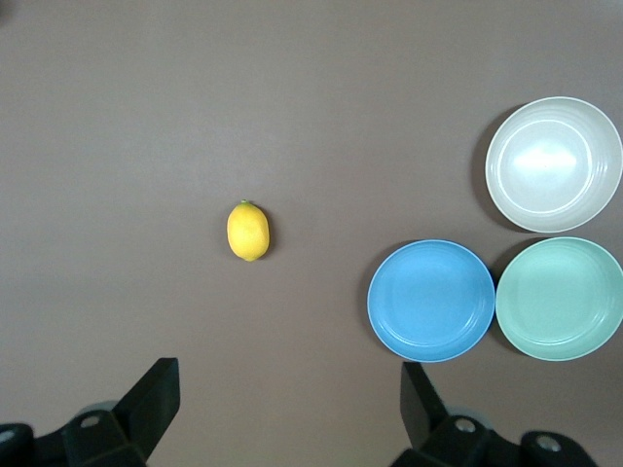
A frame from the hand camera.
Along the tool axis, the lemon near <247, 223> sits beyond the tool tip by 0.39 m.
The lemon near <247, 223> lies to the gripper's left.
